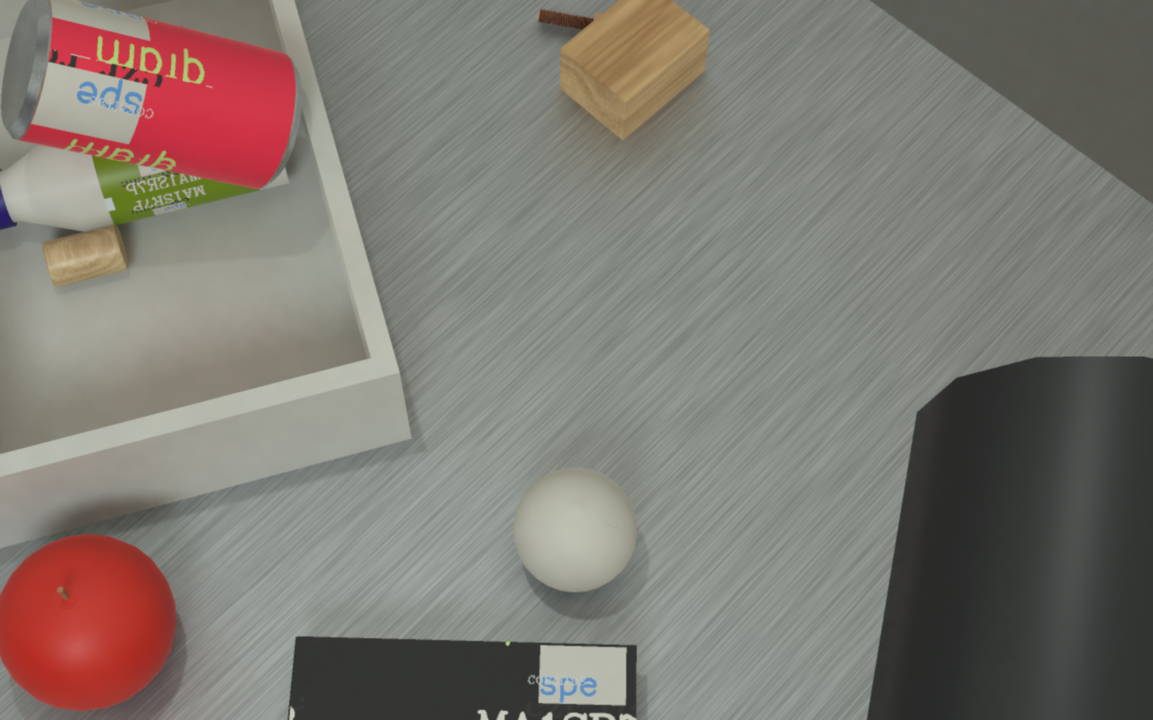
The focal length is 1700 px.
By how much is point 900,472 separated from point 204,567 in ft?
1.099

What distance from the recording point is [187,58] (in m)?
0.758

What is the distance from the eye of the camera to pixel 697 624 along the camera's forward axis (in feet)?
2.582

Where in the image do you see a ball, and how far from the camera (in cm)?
(575,529), 74.8 cm

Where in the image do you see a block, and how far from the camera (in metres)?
[633, 61], 0.881 metres

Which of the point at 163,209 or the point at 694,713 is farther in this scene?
the point at 163,209

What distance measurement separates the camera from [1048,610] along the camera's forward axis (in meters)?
0.300

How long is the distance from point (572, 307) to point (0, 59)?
341 millimetres

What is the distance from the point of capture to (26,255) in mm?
863

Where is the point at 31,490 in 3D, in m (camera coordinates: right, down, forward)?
(-0.242, 0.058, 0.753)

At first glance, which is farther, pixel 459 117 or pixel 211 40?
pixel 459 117

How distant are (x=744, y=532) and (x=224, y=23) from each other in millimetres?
399

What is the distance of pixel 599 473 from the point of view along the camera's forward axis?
30.38 inches

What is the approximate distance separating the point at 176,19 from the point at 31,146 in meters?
0.106

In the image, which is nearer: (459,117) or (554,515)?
(554,515)

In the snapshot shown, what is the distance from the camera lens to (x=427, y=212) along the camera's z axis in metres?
0.881

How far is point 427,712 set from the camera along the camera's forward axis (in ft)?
2.422

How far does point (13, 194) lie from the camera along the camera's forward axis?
2.734ft

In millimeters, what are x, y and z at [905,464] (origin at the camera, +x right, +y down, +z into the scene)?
(160, 51, 824)
